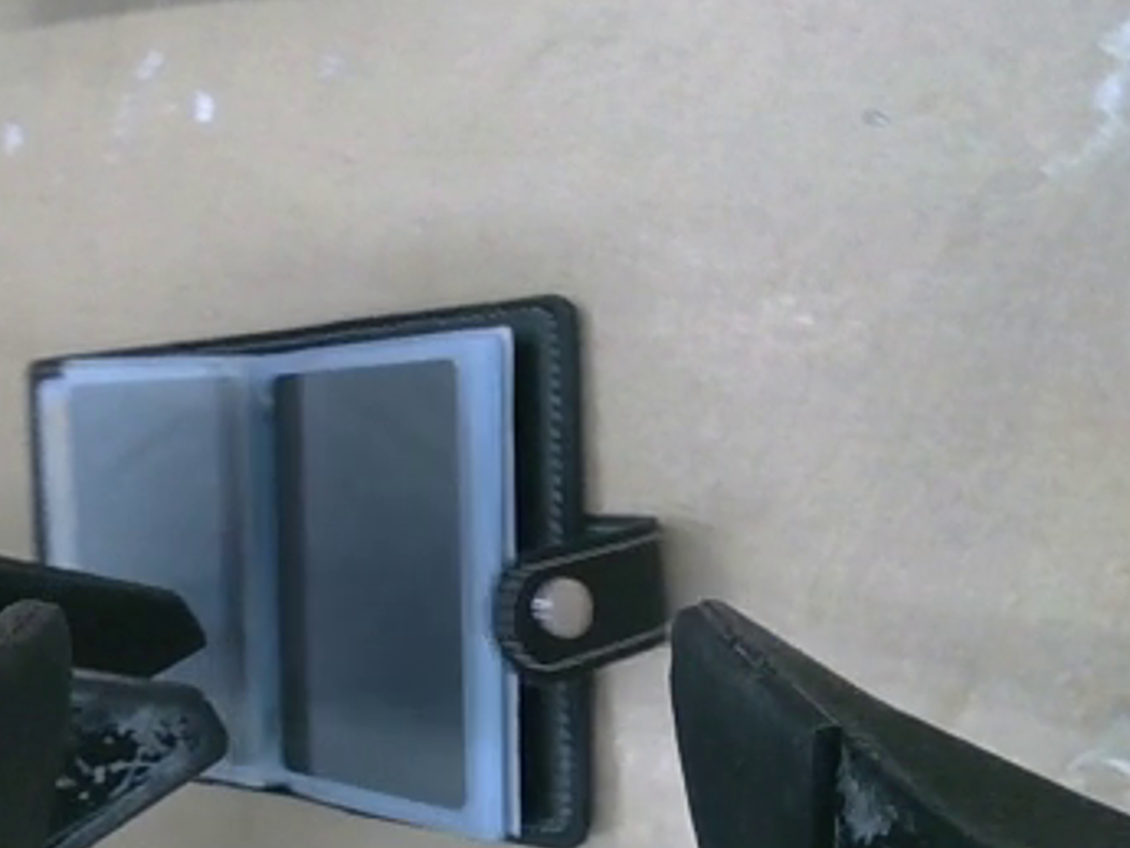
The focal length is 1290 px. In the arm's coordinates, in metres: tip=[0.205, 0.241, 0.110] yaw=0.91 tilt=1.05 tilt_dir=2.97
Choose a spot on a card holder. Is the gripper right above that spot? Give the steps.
Card holder: at (578, 607)
Spot straight below the gripper: (726, 577)
Gap right in the picture ~ -0.015 m
Gap up in the picture ~ -0.004 m
Picture right, in the arm's axes = (cos(yaw), sin(yaw)) = (cos(0.91), sin(0.91)) = (0.614, 0.790)
Picture up, in the arm's axes = (-sin(yaw), cos(yaw)) = (-0.790, 0.614)
Move = gap right * picture right + gap up * picture up = -0.015 * (0.614, 0.790) + (-0.004) * (-0.790, 0.614) = (-0.006, -0.014) m
Goal = tip + move = (0.205, 0.241) + (-0.006, -0.014) = (0.199, 0.227) m
Distance to move = sqrt((-0.006)**2 + (-0.014)**2) = 0.015 m
Lined up (within 0.02 m)? 0.015 < 0.02, so yes
